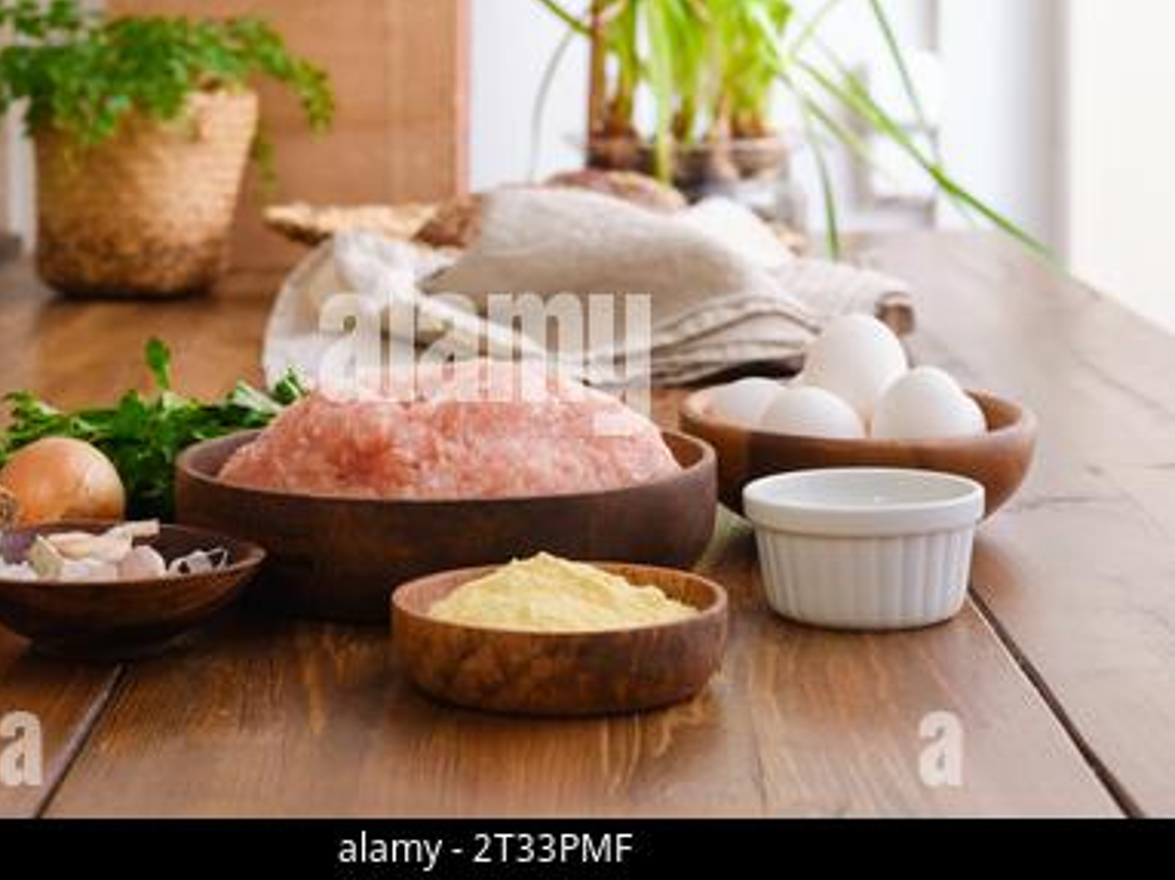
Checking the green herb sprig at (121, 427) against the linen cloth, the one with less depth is the green herb sprig.
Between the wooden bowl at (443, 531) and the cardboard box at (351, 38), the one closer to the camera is the wooden bowl.
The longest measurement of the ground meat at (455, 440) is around 0.18 m.
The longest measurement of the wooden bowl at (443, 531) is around 0.22 m.
